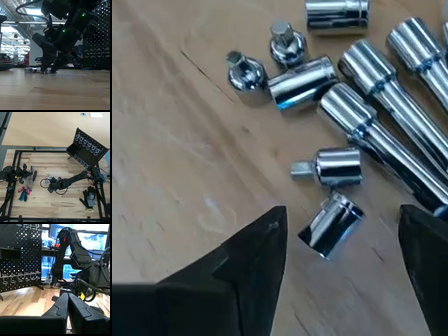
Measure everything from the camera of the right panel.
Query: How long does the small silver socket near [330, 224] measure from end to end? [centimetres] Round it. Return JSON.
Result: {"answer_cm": 2}
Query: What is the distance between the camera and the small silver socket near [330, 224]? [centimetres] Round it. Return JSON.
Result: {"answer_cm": 11}
